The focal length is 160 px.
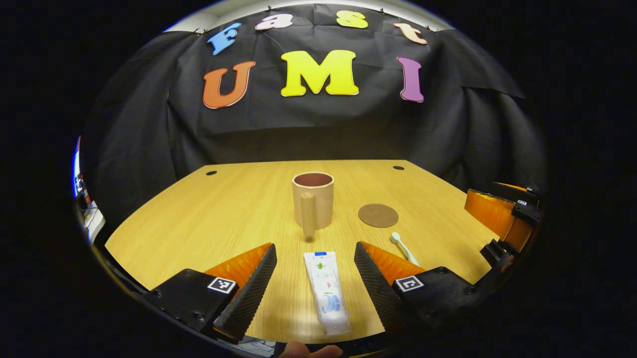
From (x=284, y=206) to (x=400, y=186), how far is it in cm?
33.2

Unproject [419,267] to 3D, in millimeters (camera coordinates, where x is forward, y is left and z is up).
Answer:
(81, -73, -71)

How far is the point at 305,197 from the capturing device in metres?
0.218

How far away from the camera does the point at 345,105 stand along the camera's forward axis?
573 mm

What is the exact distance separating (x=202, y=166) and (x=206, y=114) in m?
0.298

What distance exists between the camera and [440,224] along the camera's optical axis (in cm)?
24.9

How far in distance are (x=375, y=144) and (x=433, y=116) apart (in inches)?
13.65

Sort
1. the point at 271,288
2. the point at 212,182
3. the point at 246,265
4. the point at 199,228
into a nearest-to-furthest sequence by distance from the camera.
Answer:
the point at 246,265
the point at 271,288
the point at 199,228
the point at 212,182

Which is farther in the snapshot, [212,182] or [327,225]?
[212,182]

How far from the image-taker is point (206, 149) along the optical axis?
61.7 centimetres

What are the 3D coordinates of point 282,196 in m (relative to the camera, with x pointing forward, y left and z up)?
(0.381, 0.085, -0.041)

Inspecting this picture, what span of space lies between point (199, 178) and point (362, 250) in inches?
24.35

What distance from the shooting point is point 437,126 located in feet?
1.802

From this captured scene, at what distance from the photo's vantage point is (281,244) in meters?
0.232

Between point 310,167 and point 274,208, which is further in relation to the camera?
point 310,167

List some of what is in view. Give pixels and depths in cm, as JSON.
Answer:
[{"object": "beige cup", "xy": [313, 199], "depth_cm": 22.2}, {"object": "wooden desk", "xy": [224, 219], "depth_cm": 28.1}, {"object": "round brown coaster", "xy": [378, 215], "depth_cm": 29.6}, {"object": "pale toothbrush", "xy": [404, 247], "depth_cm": 19.7}, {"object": "white toothpaste tube", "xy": [326, 291], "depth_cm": 14.5}]

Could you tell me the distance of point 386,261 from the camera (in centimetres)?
9.9

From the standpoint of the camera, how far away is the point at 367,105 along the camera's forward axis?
0.570 meters
